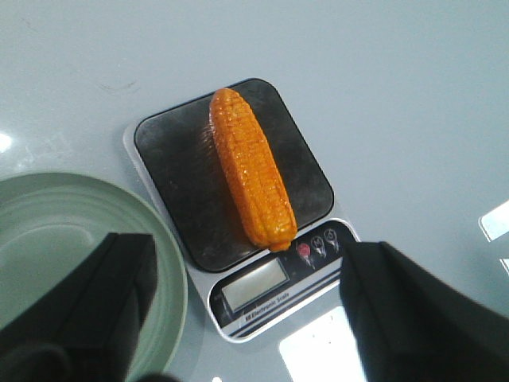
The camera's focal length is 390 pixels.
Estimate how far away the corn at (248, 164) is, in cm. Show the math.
Physical span ≈ 13.5 cm
Opposite edges: (221, 89), (279, 250)
Apparent span = √((279 − 221)² + (250 − 89)²) = 171 px
Depth = focal length × physical span ÷ apparent span = 390 × 13.5 ÷ 171 = 30.8 cm
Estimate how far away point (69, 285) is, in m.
0.086
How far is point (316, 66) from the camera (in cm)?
43.2
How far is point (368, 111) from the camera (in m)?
0.430
